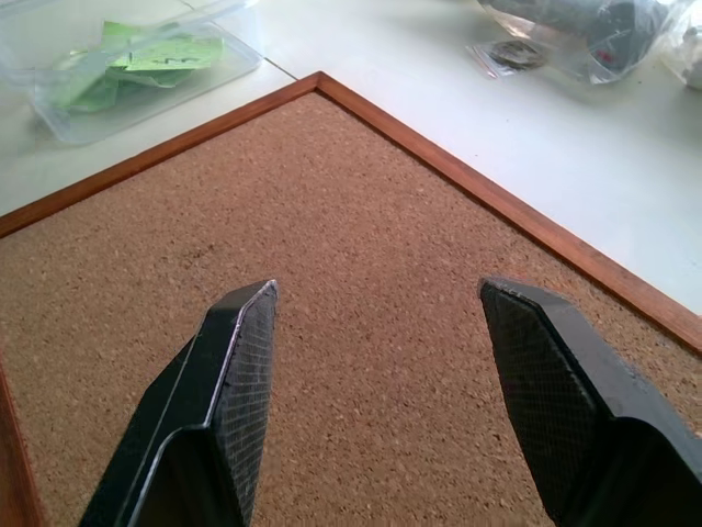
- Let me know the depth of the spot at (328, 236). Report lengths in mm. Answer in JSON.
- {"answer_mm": 253}
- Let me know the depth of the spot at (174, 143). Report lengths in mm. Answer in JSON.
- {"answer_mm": 310}
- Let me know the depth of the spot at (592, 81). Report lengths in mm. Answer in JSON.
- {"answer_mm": 340}
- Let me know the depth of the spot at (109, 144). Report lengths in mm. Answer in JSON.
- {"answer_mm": 317}
